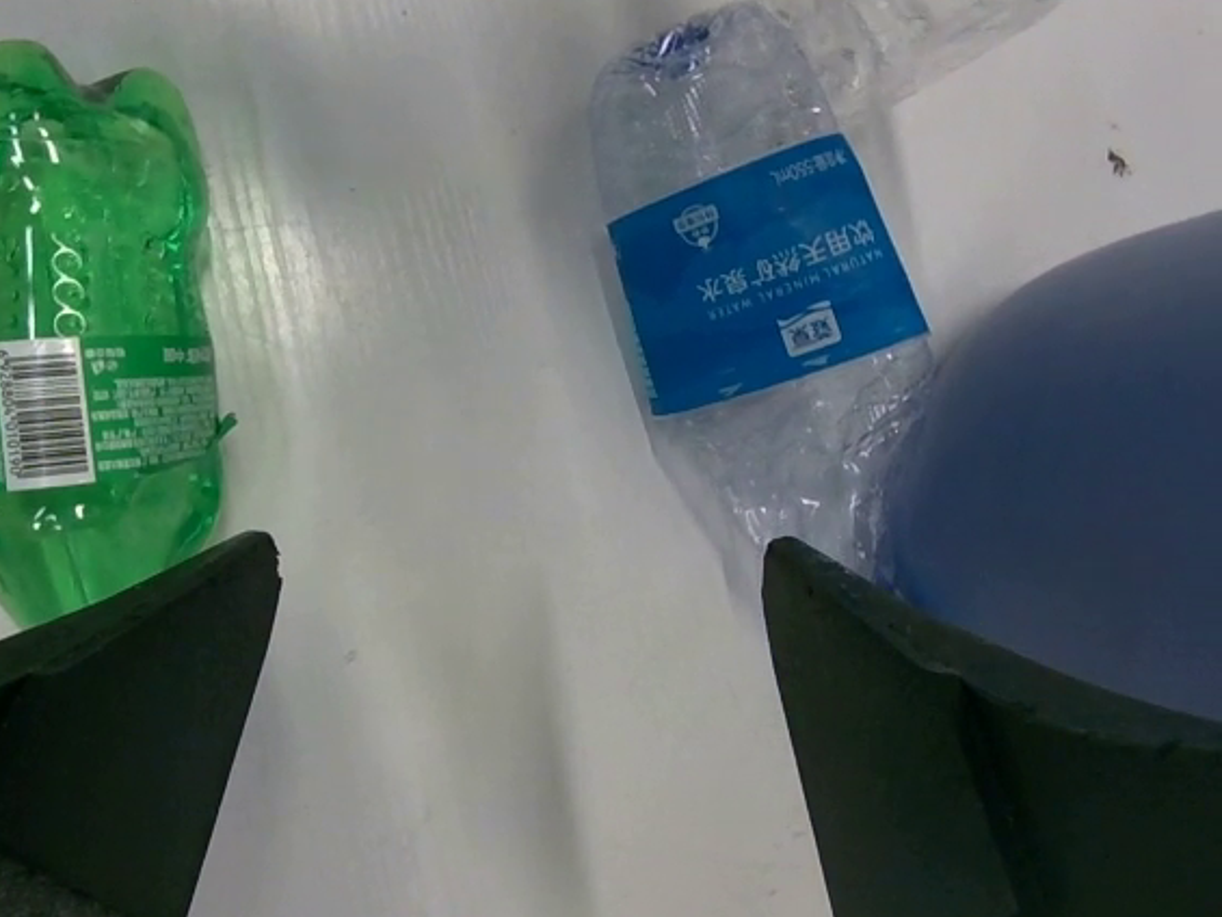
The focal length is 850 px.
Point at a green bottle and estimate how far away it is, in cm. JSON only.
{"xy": [70, 388], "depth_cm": 17.6}
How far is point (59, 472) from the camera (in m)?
0.175
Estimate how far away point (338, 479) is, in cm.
25.2
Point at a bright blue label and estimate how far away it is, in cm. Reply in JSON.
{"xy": [762, 277], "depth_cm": 24.1}
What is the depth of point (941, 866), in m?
0.082
